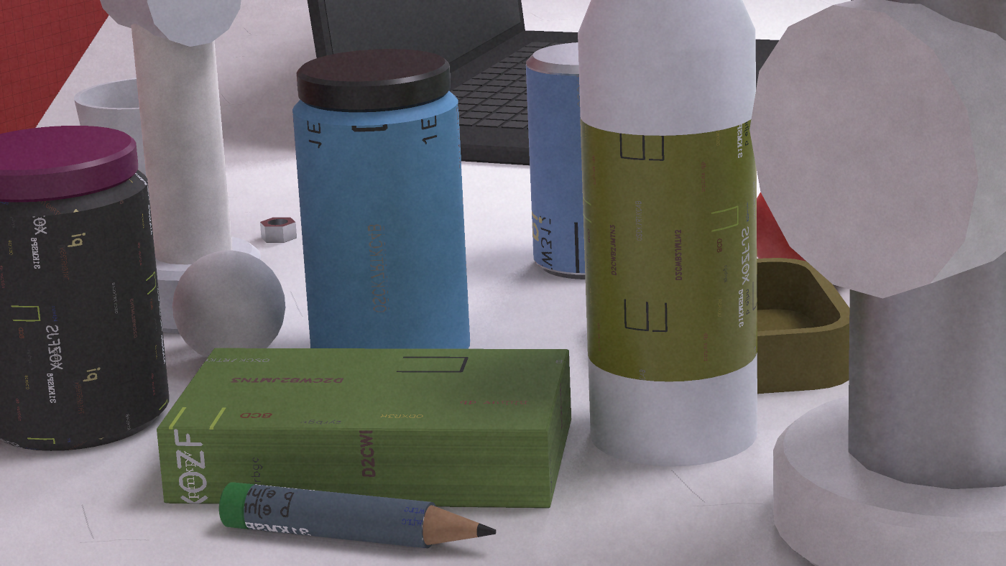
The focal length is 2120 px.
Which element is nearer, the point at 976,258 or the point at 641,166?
the point at 976,258

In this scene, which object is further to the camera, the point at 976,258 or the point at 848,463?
the point at 848,463

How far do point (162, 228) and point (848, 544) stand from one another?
46.0 centimetres

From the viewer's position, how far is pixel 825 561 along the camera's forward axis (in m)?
0.819

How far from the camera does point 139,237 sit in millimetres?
968

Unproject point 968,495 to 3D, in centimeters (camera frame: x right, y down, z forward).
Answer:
(17.7, 8.1, 80.4)

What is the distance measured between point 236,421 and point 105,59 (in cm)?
93.9

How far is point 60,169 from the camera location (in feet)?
3.065

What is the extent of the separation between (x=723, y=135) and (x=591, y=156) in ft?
0.191

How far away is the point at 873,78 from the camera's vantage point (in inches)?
29.83

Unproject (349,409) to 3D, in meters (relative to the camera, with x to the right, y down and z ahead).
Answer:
(-0.066, 0.054, 0.913)

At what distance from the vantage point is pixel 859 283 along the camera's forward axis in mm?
787

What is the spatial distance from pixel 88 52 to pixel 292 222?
610mm

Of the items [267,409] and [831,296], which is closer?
[267,409]

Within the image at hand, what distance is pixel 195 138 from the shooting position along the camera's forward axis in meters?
1.101

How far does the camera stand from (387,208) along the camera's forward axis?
1007mm

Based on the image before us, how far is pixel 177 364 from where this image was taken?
1077 millimetres

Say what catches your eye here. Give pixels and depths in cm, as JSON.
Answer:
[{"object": "ball", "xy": [228, 303], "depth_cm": 104.4}, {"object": "marker", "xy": [343, 516], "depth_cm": 86.2}]
